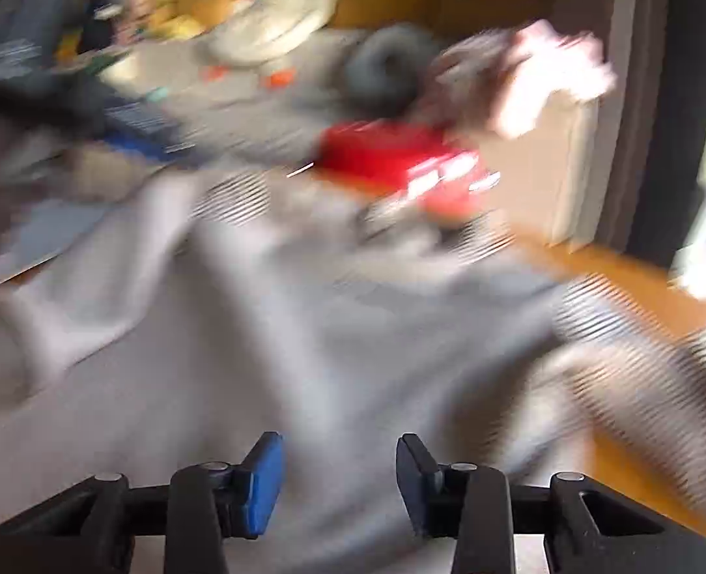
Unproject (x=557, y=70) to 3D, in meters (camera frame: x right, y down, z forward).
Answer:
(0.376, -0.408, 0.784)

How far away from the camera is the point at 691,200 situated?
1.13 metres

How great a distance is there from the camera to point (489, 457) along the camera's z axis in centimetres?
19.8

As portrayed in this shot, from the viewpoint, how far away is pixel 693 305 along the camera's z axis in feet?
1.22

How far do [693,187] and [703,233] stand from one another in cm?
39.0

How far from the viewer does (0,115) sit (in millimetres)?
207

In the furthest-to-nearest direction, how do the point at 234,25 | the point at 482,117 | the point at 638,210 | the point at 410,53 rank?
the point at 234,25 > the point at 410,53 > the point at 638,210 > the point at 482,117

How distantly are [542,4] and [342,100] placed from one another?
0.77 meters

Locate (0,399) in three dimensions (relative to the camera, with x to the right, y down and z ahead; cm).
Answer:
(-20.2, 6.0, 22.1)

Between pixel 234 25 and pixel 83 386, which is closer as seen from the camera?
pixel 83 386

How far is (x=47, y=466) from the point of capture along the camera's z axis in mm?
189

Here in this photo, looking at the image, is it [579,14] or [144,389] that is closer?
[144,389]

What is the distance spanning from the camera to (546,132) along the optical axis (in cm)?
78.3

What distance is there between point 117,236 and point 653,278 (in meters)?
0.47

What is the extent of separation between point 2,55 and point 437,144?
0.60 m

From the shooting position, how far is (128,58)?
6.263 feet

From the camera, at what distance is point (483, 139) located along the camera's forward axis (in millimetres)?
838

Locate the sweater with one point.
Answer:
(308, 357)
